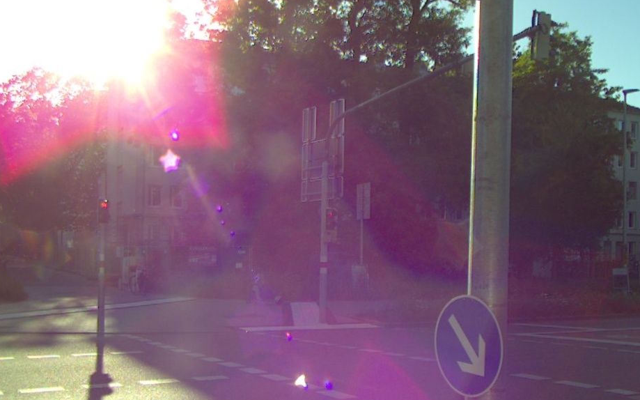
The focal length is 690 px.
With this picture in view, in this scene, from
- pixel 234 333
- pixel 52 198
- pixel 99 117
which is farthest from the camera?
pixel 99 117

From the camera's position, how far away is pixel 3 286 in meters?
22.8

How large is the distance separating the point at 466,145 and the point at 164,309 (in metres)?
15.4

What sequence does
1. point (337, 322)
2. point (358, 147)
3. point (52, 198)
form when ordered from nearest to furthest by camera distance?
1. point (337, 322)
2. point (358, 147)
3. point (52, 198)

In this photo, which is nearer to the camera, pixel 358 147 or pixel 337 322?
pixel 337 322

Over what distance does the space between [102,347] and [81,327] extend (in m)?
4.03

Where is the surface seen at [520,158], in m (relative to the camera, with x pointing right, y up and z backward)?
(11.00, 2.15, -39.86)

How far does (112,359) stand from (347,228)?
1800 cm

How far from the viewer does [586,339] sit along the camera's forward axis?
13.6 metres

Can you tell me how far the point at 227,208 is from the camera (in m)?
31.7

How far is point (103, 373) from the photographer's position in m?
8.60

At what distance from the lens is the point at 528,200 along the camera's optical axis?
32.9m

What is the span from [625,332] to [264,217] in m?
16.9

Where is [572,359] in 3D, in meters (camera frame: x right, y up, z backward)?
(3.70, -2.28, -10.45)

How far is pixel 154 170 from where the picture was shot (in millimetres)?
55837

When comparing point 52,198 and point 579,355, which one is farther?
point 52,198

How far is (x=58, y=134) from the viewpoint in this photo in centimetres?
6800

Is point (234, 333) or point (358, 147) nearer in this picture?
point (234, 333)

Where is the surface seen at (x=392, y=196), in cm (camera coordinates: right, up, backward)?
(291, 13, -2889)

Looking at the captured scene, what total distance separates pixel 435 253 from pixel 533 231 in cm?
909

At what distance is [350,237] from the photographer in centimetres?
2719

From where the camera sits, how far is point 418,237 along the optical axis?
28.9 meters

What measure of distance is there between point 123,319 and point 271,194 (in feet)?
52.4
